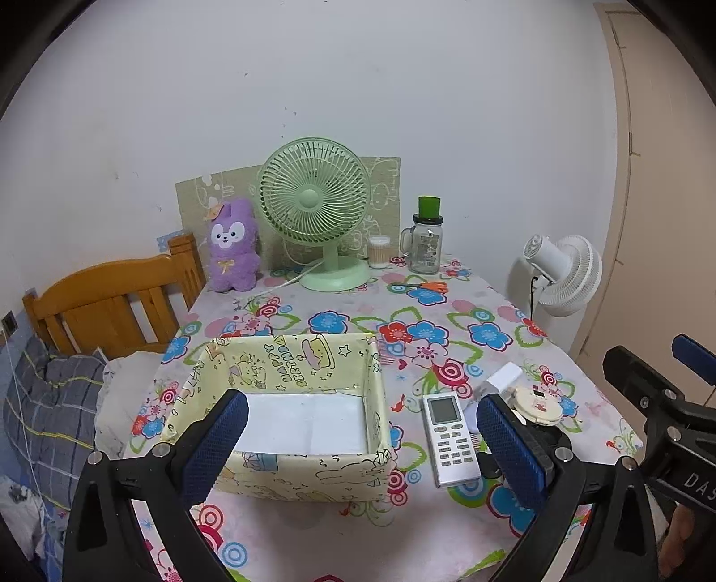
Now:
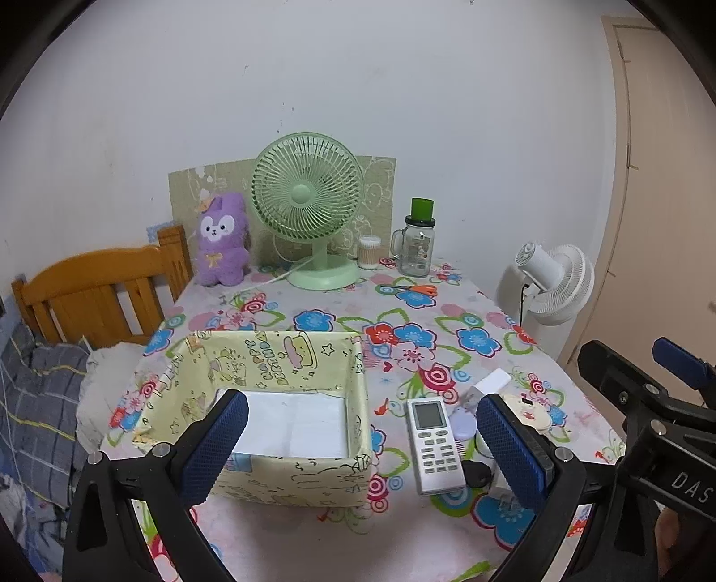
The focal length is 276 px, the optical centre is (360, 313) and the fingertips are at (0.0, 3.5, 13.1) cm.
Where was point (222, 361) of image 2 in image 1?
[242, 365]
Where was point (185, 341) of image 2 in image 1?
[205, 349]
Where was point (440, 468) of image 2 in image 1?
[456, 461]
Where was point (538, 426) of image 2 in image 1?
[549, 418]
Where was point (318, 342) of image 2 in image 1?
[335, 343]
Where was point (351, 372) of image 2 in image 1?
[368, 372]
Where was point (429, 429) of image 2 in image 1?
[445, 424]
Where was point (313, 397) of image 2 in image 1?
[332, 397]
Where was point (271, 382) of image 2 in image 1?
[290, 383]
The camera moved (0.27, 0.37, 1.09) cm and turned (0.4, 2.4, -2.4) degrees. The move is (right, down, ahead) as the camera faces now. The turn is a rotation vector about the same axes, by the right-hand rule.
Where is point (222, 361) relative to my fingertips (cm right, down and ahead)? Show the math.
Match in image 1: (242, 365)
Lens distortion: too large to triangulate
Depth by eye ≈ 29.1 cm
Right of the camera ≈ -16.2 cm
Down from the camera ≈ 5.6 cm
From the fingertips = (right, down, depth) − fingertips = (-16.2, 5.6, 29.1) − (0.0, 3.5, 13.1) = (-16.2, 2.1, 16.0) cm
Between the fingers? no
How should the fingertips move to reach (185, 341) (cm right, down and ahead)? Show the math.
Match in image 1: (205, 349)
Lens distortion: too large to triangulate
Depth by eye ≈ 25.8 cm
Right of the camera ≈ -19.2 cm
Down from the camera ≈ 3.1 cm
From the fingertips = (right, down, depth) − fingertips = (-19.2, 3.1, 25.8) − (0.0, 3.5, 13.1) = (-19.2, -0.4, 12.7) cm
Between the fingers? no
